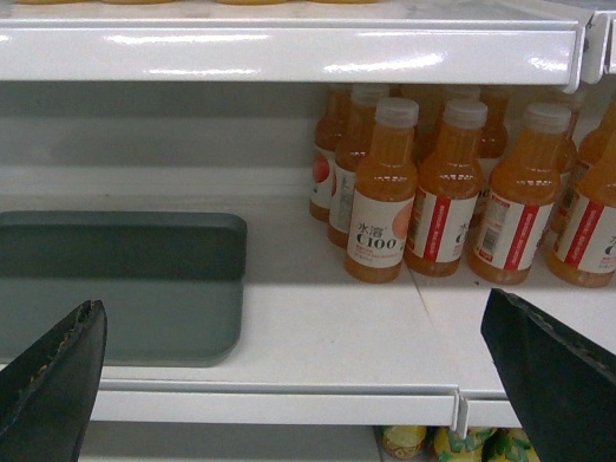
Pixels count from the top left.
How far ahead along the tool axis is the juice bottles from the TCP? Answer in cm. Answer in a sentence.

Looking down the gripper's axis, the fingertips are behind the juice bottles by 36.8 cm.

Is it a move to the right to line the TCP up with the juice bottles?

yes

